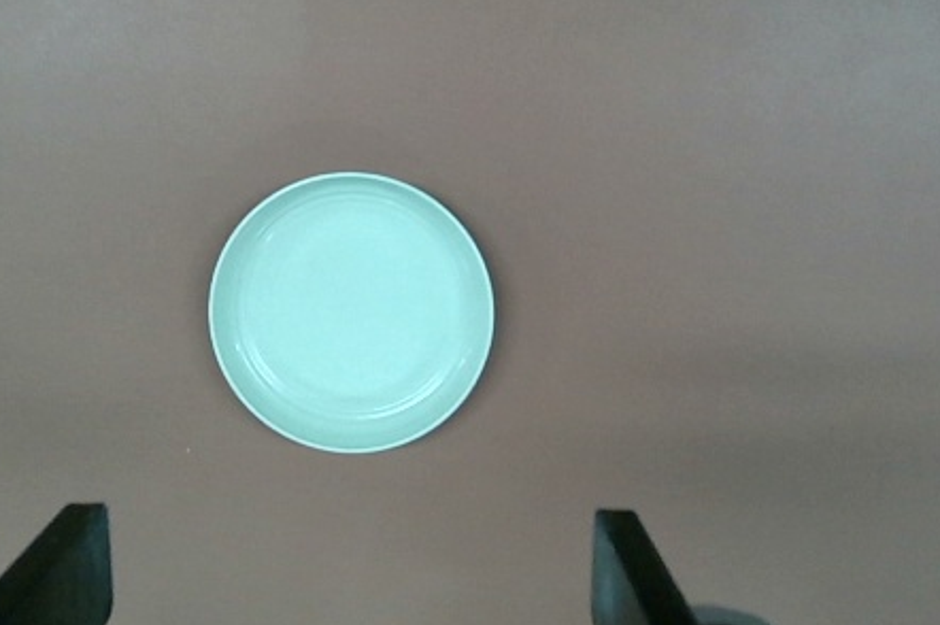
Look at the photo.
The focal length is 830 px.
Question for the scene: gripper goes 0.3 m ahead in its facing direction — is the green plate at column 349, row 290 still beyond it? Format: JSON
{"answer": true}

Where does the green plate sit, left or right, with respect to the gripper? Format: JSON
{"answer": "left"}

